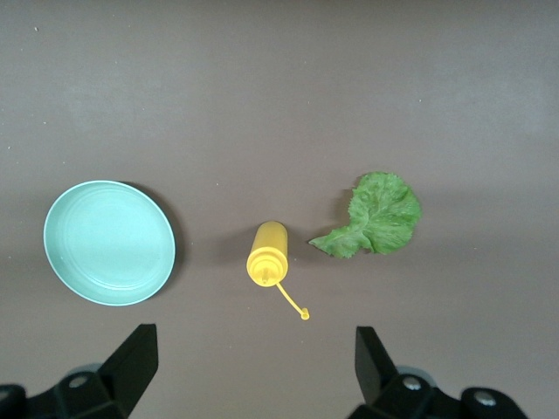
If a caption for this image read 'the yellow squeeze bottle near column 266, row 264 is on the left, the green lettuce leaf is on the right', would the caption contain an error? Answer: no
Is it wrong to say the yellow squeeze bottle near column 266, row 264 isn't to the left of the green lettuce leaf? Answer: yes
Going by the picture, should the mint-green plate near column 109, row 240 be shifted right or left to make it less off-centre? Answer: right
Would the NumPy slice img[:, img.shape[1] // 2:] include the mint-green plate near column 109, row 240? Answer: no
